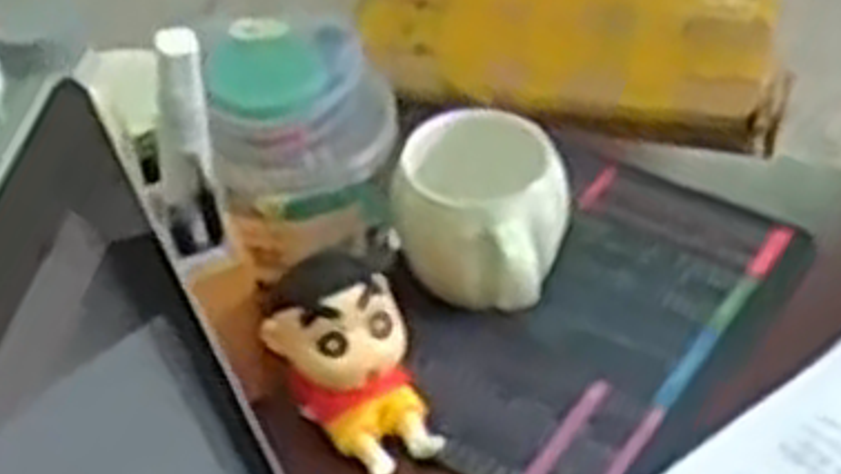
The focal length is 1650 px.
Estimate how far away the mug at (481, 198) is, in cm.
91.2
